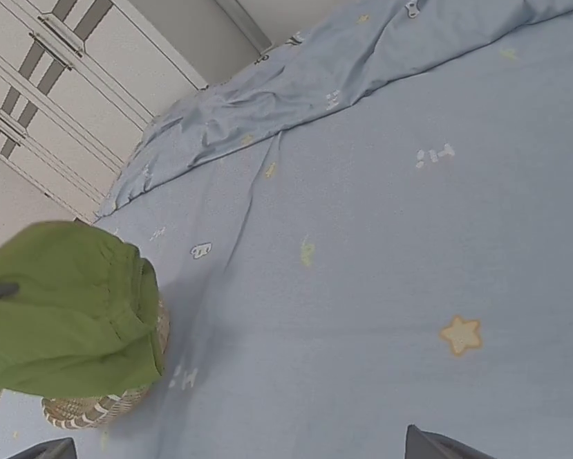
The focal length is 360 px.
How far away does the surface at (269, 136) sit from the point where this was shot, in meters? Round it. It's about 0.76 m away.
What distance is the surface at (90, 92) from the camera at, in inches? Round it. I'd say 56 in.
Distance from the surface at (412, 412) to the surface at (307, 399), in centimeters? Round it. I get 10 cm.
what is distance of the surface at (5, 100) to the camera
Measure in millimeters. Around 1510 mm.
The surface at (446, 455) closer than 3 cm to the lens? No.
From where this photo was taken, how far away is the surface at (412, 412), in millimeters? 267 mm.
